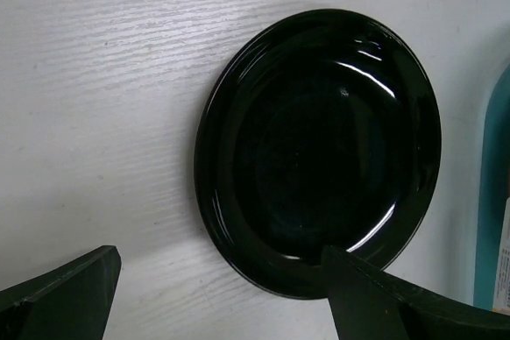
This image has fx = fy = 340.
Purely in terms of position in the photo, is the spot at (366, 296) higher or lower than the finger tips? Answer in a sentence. In the photo, the spot at (366, 296) appears lower than the finger tips.
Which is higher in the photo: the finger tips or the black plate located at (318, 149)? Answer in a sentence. In the photo, the black plate located at (318, 149) appears higher than the finger tips.
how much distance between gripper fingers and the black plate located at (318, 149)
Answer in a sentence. That's about 8.0 cm.
